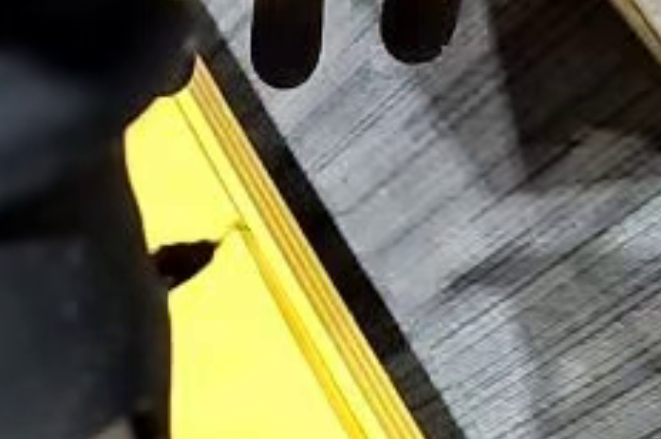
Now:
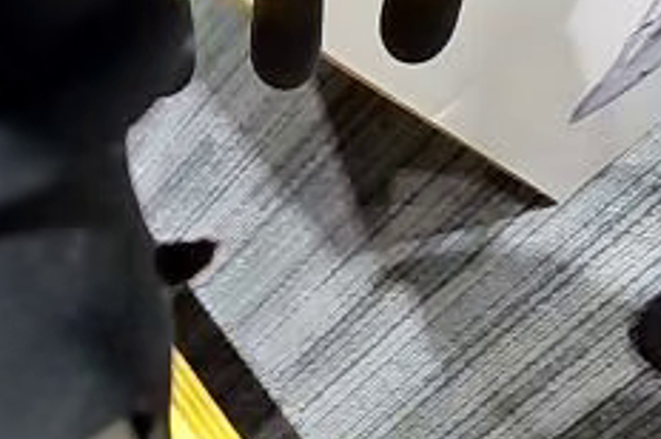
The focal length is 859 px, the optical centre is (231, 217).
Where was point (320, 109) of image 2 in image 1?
[490, 41]
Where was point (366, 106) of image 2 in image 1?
[538, 41]
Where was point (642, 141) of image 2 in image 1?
out of view
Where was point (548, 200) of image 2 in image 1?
out of view
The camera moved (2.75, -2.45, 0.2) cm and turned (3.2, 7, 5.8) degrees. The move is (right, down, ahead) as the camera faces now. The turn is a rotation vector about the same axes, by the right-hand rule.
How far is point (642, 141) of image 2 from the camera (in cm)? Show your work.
Same point in image 1: out of view, so can't triangulate
Estimated depth ~ 52.1 cm
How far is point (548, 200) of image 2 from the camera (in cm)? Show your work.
Same point in image 1: out of view, so can't triangulate
Estimated depth ~ 54.3 cm
